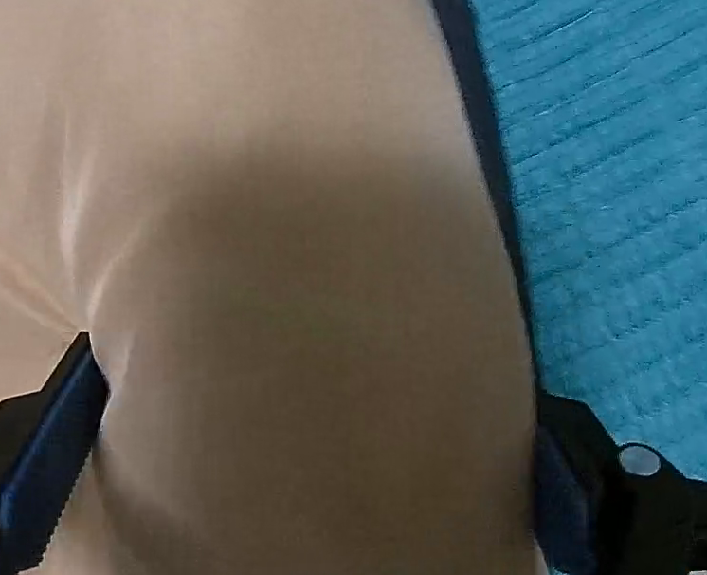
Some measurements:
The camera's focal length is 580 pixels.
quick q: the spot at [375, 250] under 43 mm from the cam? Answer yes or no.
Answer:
No
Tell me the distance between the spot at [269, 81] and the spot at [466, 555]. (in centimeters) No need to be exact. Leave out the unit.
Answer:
9
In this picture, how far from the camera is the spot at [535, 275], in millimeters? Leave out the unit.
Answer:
243
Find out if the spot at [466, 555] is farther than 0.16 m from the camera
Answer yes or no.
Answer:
No
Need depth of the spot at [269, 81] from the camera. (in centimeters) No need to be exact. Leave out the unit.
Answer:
10
